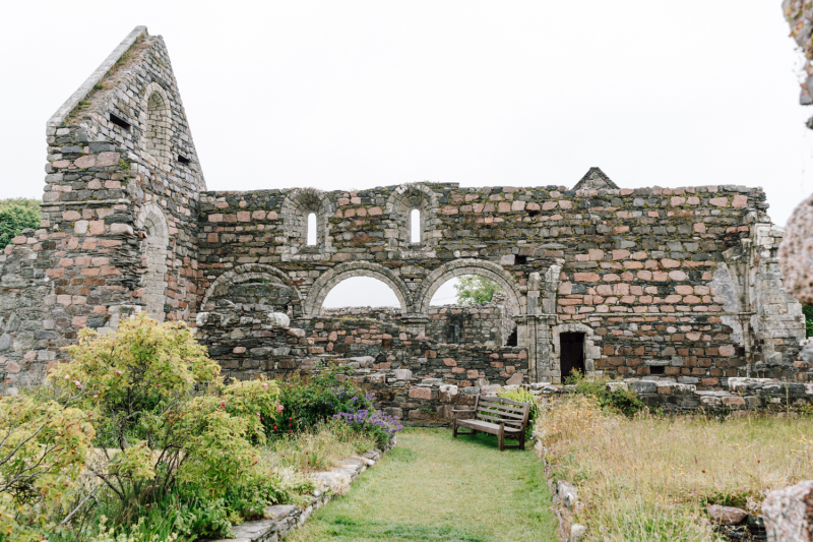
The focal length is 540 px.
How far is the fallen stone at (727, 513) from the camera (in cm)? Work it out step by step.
Endpoints: (707, 511), (747, 517)
Real span ≈ 31.2 cm
Apparent span = sqrt((747 - 707)^2 + (517 - 511)^2) = 40 px
Depth = focal length * real span / apparent span = 540 * 31.2 / 40 = 421.2 cm
